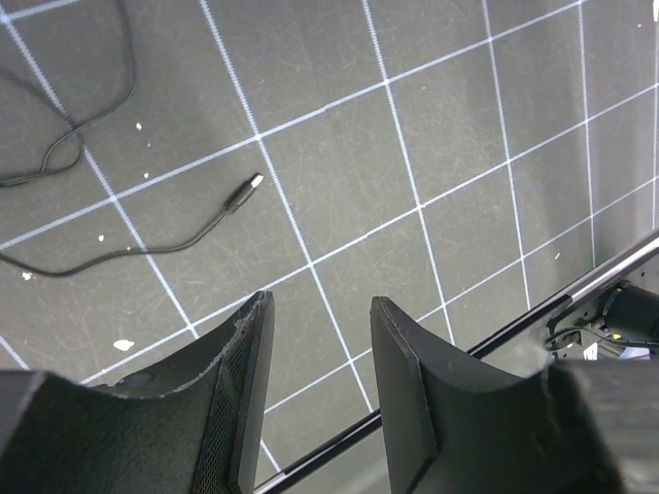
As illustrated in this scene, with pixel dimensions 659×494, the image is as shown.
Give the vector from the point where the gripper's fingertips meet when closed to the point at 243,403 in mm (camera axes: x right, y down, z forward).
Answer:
(-17, 18, -56)

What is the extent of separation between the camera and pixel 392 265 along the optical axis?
0.364m

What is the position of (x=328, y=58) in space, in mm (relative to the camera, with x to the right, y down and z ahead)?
(-1, -137, 288)

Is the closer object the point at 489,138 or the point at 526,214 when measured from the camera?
the point at 489,138

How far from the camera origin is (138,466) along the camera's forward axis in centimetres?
5.0

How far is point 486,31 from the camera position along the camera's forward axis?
13.03 inches

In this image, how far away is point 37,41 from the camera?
0.224 meters

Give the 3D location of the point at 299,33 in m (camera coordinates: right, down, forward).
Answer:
(-0.022, -0.148, 0.276)

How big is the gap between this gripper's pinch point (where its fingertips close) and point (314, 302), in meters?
0.196

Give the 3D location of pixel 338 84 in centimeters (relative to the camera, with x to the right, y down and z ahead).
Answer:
(0.6, -12.1, 29.7)

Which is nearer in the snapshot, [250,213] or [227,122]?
[227,122]

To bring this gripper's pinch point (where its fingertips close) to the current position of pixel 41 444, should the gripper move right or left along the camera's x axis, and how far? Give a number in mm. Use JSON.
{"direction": "left", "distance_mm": 21}

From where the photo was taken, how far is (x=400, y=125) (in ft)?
1.068

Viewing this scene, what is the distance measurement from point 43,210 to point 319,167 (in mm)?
185

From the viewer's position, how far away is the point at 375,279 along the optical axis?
361 mm

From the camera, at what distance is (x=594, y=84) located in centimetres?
39.4

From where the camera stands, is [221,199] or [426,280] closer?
[221,199]

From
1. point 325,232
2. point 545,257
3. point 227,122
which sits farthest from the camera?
point 545,257

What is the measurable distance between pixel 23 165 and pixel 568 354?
568mm

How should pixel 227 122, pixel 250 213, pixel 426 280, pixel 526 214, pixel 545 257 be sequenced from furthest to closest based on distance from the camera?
pixel 545 257
pixel 526 214
pixel 426 280
pixel 250 213
pixel 227 122

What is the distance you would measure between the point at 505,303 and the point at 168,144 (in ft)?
1.196

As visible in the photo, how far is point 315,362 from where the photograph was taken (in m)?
0.362

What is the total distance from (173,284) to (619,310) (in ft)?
1.604

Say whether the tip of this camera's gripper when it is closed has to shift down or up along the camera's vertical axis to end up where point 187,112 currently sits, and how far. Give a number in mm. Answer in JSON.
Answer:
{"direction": "up", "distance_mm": 108}

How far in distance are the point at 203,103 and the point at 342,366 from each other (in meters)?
0.251

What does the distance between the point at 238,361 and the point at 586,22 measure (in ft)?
1.460

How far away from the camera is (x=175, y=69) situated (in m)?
0.254
